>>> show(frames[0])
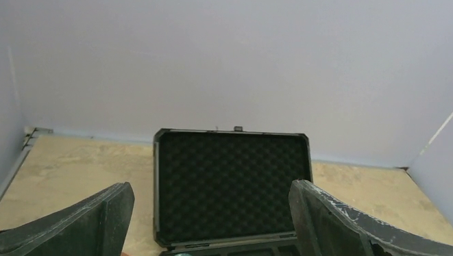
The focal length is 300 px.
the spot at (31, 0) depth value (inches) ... 22.5
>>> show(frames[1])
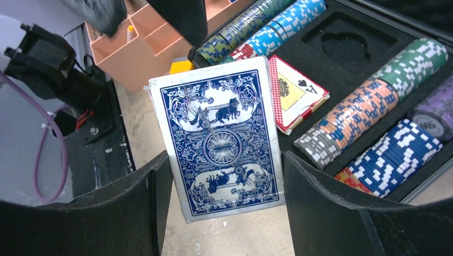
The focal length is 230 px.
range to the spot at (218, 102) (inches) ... 5.0
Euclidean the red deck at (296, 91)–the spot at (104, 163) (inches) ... 12.7
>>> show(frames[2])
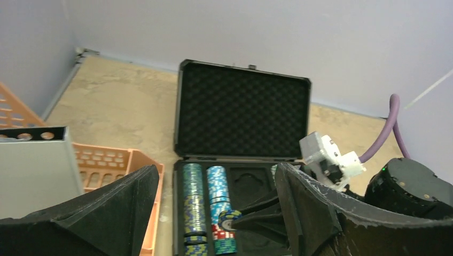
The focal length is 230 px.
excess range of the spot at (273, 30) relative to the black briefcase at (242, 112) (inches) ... 4.1
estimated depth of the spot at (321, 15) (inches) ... 24.5
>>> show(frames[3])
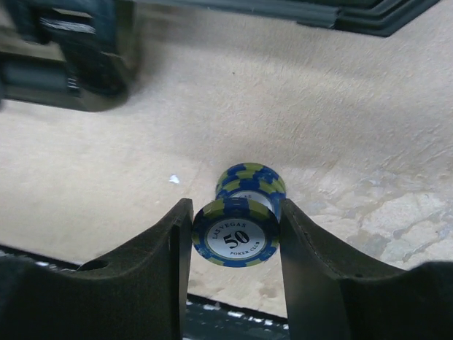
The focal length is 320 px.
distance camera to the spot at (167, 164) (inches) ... 7.1
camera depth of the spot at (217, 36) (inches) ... 5.5
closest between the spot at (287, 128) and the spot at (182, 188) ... spot at (287, 128)
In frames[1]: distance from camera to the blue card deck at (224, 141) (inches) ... 5.1
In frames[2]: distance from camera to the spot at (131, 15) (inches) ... 24.1
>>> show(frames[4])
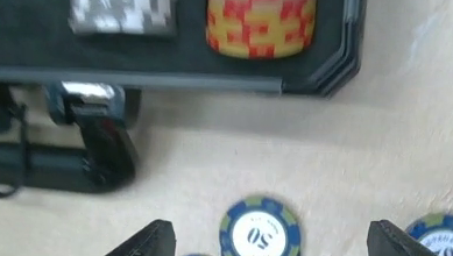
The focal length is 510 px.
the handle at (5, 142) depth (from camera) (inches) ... 10.1
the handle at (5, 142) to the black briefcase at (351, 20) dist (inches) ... 7.0
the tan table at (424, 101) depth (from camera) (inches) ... 8.6
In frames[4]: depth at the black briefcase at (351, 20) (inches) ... 6.9
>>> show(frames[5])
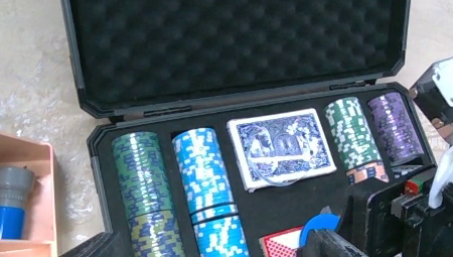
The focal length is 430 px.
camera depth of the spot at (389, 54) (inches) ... 18.5
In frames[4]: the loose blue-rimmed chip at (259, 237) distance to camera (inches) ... 9.4
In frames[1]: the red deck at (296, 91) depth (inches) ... 10.3
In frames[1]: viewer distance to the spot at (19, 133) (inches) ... 19.1
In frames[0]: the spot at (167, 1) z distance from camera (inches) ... 23.9
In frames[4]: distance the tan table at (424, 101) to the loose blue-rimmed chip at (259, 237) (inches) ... 3.9
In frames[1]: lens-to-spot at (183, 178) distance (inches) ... 5.3
